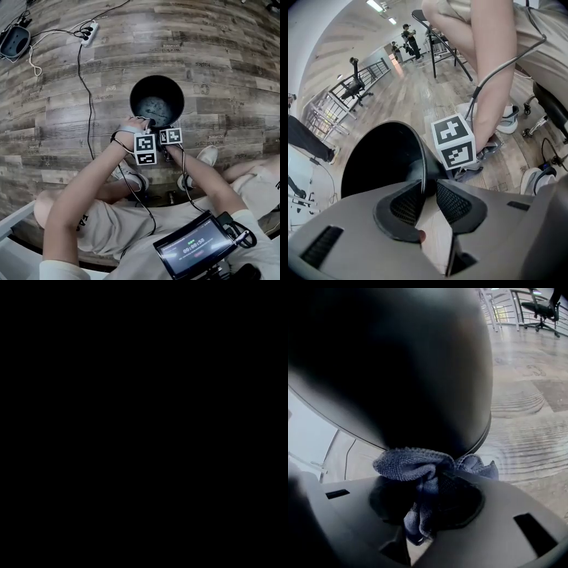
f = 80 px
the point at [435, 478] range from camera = 0.092 m
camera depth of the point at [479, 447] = 0.108 m
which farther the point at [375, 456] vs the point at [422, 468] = the point at [375, 456]
